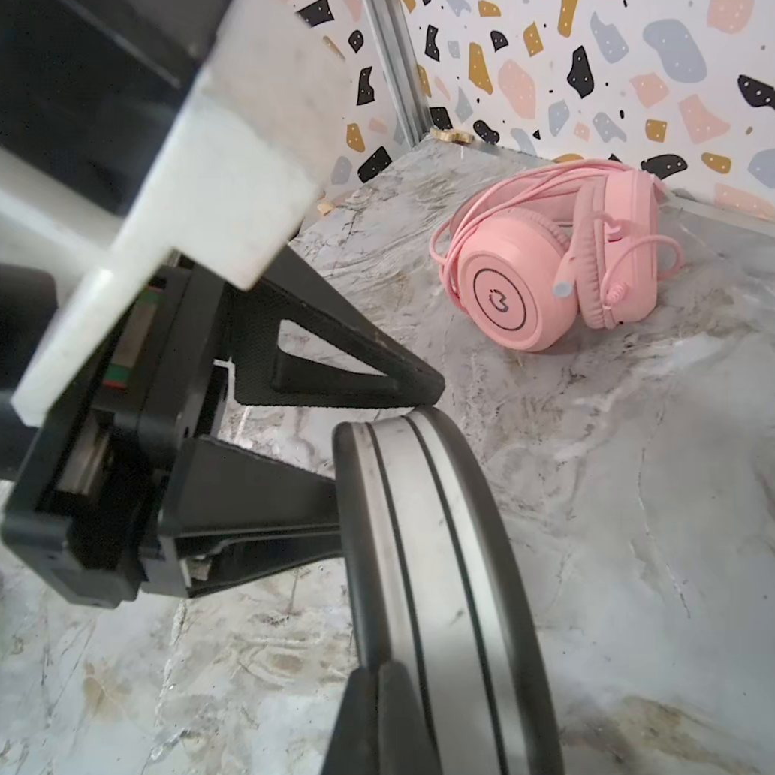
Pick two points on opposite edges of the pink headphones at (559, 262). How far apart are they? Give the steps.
Actual size ≈ 11.2 cm
Edges: (532, 170), (575, 314)
Size in pixels = √((575 - 532)² + (314 - 170)²) = 150 px
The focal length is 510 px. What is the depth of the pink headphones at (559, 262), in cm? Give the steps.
Depth = focal length · actual size / size in pixels = 510 · 11.2 / 150 = 38.1 cm
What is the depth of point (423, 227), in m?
0.58
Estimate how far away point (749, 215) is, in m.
0.44
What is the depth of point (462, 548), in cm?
10.7
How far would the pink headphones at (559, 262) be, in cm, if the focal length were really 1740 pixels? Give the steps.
Depth = focal length · actual size / size in pixels = 1740 · 11.2 / 150 = 129.9 cm
